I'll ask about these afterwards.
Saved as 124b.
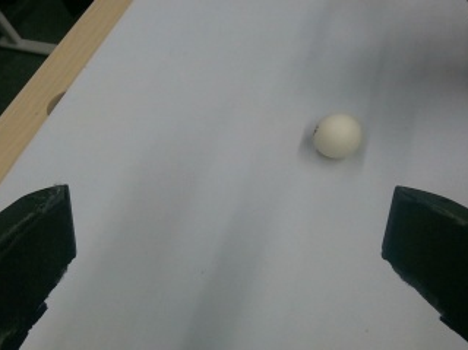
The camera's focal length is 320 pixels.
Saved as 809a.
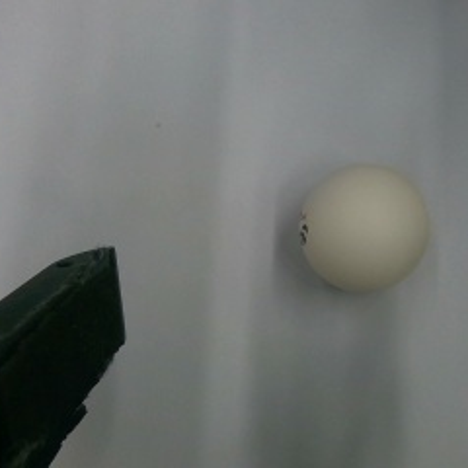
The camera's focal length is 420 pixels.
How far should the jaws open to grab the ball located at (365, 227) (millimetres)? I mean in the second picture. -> 38 mm
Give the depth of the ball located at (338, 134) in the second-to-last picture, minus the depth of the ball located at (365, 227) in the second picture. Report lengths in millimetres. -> 148 mm
